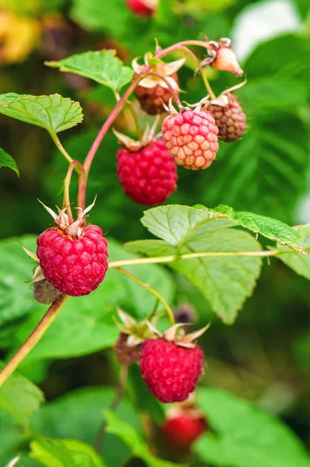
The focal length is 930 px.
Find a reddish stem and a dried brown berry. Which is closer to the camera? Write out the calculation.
Reddish stem: at (68, 186), depth ~ 23.9 cm
Dried brown berry: at (227, 117), depth ~ 27.2 cm
Comparison: 23.9 < 27.2
Answer: reddish stem
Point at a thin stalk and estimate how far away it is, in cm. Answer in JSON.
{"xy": [191, 256], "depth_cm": 27.9}
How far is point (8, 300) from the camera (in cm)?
34.2
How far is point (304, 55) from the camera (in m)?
0.405
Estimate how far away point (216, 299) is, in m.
0.307
